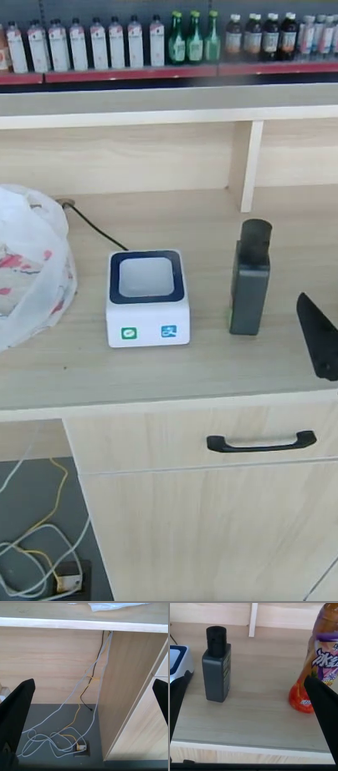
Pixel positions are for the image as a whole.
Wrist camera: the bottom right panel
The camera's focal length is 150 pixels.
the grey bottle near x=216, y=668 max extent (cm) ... 14.0
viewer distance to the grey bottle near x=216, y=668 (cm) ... 25.4
